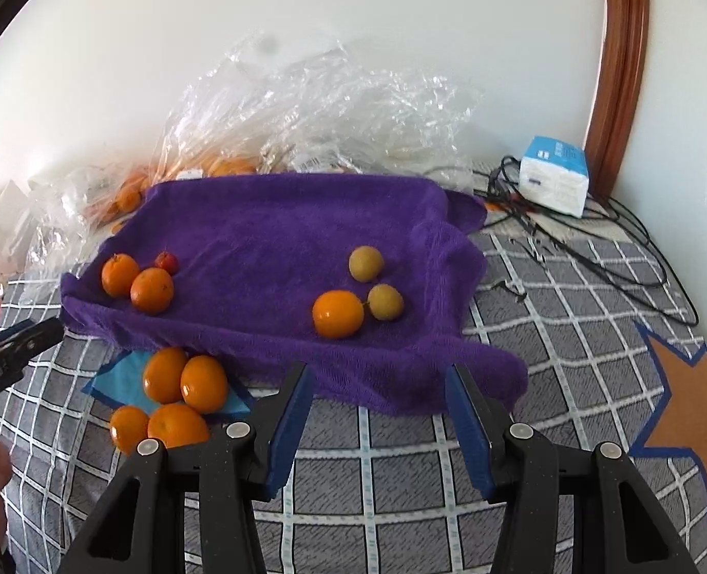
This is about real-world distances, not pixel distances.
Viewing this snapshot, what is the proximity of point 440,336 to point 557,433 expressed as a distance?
96 mm

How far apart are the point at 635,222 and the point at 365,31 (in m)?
0.487

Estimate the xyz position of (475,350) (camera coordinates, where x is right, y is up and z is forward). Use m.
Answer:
(0.063, -0.033, 0.154)

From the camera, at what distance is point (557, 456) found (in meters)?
0.058

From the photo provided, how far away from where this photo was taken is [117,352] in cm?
20.9

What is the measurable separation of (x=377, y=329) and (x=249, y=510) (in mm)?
164

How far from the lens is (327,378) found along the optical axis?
0.173 m

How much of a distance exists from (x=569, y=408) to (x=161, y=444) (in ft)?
0.659

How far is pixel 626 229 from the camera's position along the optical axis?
1.023 feet

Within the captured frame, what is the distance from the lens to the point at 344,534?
125 millimetres

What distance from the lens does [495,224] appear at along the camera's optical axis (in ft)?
0.999

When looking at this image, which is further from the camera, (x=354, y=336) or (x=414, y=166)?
(x=414, y=166)

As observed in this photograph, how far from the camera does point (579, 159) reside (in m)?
0.310

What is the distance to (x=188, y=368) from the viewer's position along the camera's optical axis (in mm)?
172

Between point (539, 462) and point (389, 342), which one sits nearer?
point (539, 462)

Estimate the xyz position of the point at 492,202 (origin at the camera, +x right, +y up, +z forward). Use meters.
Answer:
(0.166, 0.103, 0.347)

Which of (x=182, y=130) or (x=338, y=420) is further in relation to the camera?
(x=182, y=130)

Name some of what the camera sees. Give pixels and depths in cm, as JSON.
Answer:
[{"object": "grey checked bed cover", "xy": [553, 361], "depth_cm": 17.2}, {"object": "tiny red fruit", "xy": [167, 262], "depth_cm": 25.6}, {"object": "purple towel", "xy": [281, 248], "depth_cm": 28.0}]
